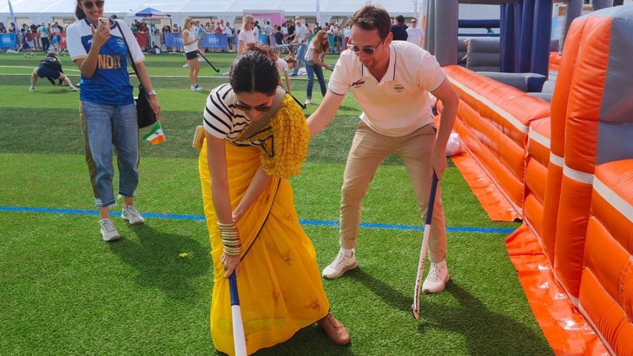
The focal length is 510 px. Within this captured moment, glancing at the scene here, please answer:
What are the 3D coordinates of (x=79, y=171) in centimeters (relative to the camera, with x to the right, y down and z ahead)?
(-283, -8, 607)

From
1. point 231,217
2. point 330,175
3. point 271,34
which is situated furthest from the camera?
point 271,34

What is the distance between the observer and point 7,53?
2914cm

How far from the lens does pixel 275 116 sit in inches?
91.3

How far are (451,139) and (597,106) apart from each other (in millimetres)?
4021

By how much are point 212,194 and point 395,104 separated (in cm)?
136

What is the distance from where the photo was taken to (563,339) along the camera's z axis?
2.70 meters

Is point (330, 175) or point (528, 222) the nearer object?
point (528, 222)

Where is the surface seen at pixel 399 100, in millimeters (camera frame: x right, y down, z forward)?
(501, -468, 3066)

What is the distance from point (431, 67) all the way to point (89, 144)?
2.68m

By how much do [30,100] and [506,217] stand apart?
11.0m

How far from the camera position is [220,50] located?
97.5ft

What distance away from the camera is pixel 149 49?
29.8 meters

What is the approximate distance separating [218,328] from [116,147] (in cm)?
217

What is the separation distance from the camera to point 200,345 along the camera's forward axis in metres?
2.79

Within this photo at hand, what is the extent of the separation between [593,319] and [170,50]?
30.8 m

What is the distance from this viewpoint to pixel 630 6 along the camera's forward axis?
8.11 feet

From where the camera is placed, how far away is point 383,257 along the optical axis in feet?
12.4

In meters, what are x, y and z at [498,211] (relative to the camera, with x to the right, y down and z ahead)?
(1.63, 0.30, 4.56)

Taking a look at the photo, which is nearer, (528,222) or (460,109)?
(528,222)

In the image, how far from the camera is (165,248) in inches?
157

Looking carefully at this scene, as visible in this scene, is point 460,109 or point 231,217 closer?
point 231,217

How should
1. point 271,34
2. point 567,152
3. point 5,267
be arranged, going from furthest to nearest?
point 271,34 > point 5,267 > point 567,152
